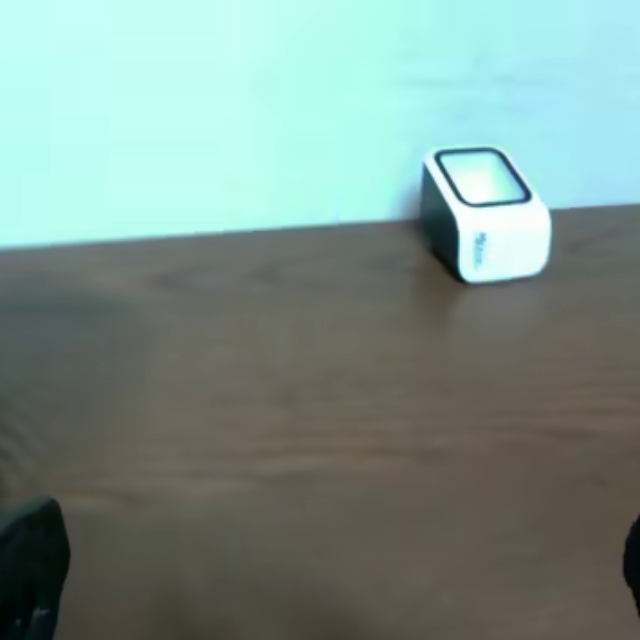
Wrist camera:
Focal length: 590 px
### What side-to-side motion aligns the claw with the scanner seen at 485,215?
0.116 meters right.

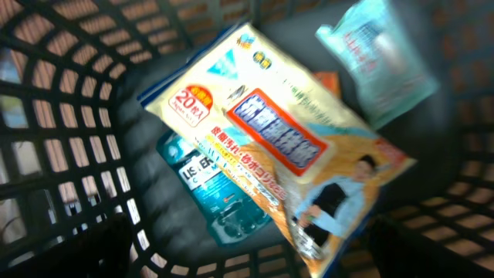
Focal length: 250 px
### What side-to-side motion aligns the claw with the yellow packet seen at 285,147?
0.031 meters right.

